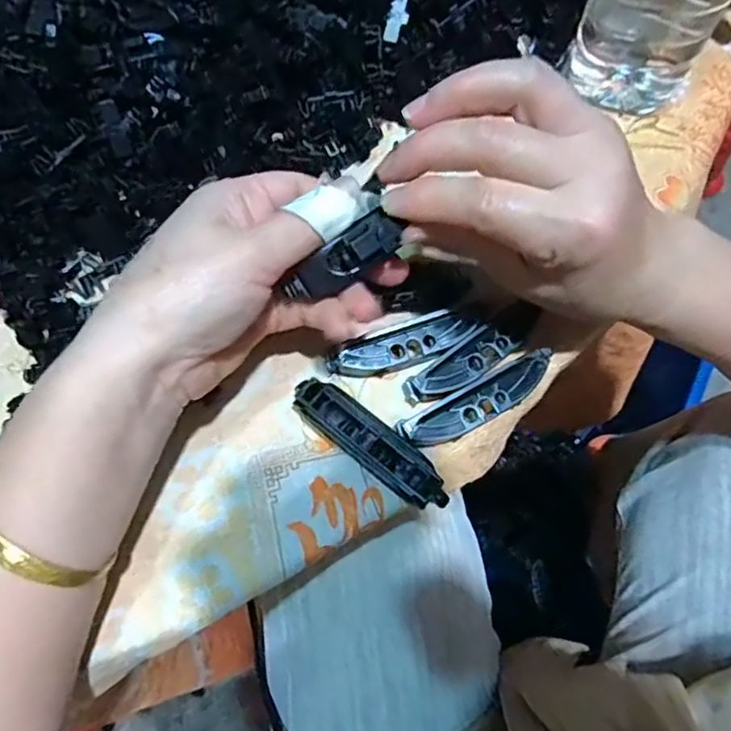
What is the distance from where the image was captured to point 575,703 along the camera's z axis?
31.6cm

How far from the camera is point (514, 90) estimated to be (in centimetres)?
21.3

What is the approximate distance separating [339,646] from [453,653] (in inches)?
2.63

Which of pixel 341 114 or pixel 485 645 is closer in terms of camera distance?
pixel 341 114

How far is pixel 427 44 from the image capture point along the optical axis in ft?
1.147

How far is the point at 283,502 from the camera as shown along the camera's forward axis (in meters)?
0.286

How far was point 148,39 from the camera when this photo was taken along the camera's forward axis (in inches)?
13.24

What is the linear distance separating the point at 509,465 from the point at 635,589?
64.7 centimetres

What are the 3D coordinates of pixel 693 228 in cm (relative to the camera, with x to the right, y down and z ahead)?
(13.5, -5.6, 26.4)

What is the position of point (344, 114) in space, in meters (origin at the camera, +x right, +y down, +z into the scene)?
(-0.011, -0.132, 0.338)

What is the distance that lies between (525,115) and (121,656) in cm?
26.8

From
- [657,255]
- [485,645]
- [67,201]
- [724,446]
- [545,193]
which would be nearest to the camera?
[545,193]

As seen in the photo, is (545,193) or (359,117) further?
(359,117)

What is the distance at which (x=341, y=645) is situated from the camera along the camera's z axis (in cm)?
33.2

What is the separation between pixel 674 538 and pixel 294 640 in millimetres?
224

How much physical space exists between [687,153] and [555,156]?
181 millimetres

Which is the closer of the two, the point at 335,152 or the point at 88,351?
the point at 88,351

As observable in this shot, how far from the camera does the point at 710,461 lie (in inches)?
13.97

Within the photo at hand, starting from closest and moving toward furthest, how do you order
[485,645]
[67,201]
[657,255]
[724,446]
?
[657,255], [67,201], [724,446], [485,645]

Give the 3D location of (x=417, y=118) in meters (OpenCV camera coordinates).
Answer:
(0.018, -0.087, 0.225)

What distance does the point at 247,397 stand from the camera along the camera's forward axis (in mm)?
303

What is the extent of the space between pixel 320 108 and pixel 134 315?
0.178 m

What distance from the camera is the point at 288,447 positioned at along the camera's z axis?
0.294 m
